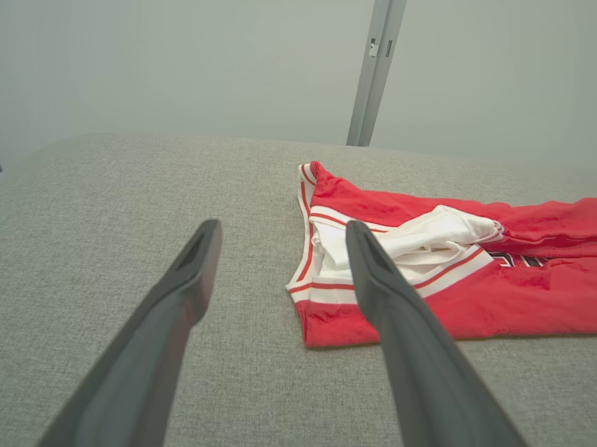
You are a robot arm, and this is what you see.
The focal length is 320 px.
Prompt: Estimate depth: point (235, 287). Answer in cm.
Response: About 24.2 cm.

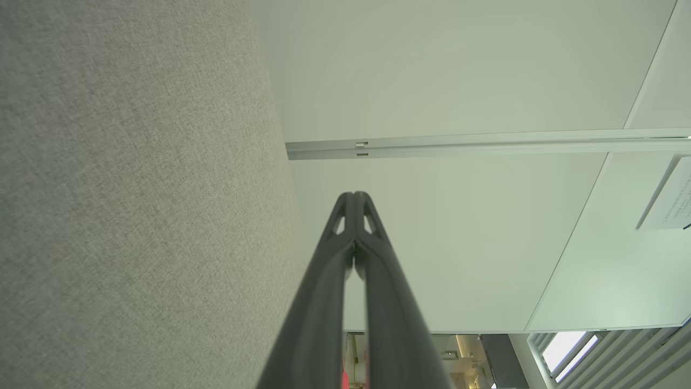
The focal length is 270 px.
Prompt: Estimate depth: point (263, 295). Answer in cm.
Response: About 32.7 cm.

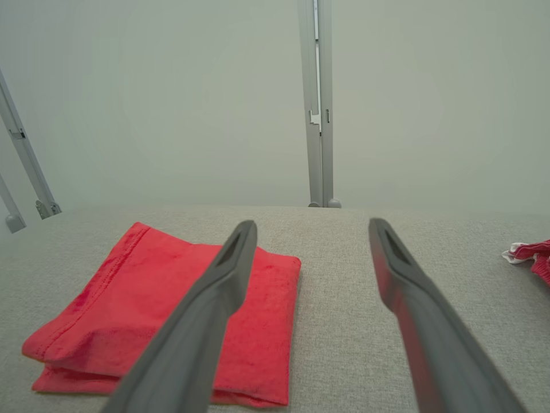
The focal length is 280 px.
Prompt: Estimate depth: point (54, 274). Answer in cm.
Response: About 40.6 cm.

